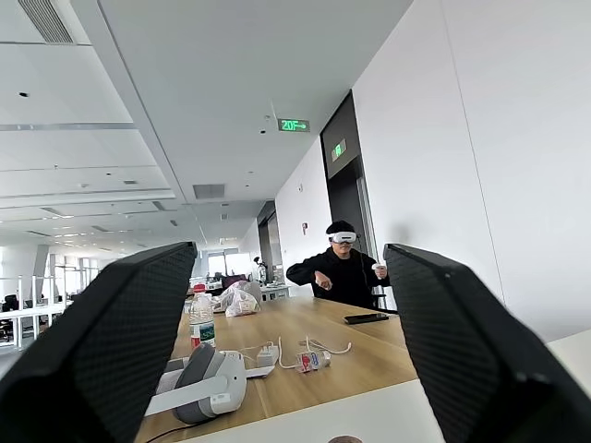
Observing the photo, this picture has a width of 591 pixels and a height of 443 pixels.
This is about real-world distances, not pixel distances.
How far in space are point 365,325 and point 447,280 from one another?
3.195 ft

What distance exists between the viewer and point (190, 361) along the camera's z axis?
0.497m

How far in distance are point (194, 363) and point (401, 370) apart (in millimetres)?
410

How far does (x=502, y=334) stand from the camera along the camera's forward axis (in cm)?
5.2

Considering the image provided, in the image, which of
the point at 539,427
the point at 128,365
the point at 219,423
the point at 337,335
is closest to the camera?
the point at 539,427

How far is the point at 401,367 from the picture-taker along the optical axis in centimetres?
59.2

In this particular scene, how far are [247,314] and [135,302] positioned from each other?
147.6 centimetres

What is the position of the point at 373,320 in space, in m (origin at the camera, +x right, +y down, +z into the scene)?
(0.273, 0.305, 1.015)

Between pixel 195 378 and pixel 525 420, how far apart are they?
0.516 metres

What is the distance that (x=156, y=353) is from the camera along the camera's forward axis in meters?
0.078

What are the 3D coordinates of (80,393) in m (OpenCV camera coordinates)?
(-0.041, 0.030, 0.053)

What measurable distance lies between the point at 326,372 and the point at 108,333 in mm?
624

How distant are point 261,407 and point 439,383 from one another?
1.659 ft

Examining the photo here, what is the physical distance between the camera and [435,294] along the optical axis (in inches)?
2.64

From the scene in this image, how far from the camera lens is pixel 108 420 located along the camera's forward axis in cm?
6.0

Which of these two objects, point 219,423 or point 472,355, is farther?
point 219,423

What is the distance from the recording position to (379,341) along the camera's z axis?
77.8 cm

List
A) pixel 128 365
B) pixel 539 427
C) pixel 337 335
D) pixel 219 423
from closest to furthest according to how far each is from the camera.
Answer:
1. pixel 539 427
2. pixel 128 365
3. pixel 219 423
4. pixel 337 335

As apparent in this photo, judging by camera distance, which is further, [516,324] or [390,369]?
[390,369]

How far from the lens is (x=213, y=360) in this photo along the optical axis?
20.05 inches

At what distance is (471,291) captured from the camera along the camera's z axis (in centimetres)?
6.1

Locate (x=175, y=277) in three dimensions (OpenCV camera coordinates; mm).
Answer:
(-38, 12, 86)

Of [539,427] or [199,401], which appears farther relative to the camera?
[199,401]
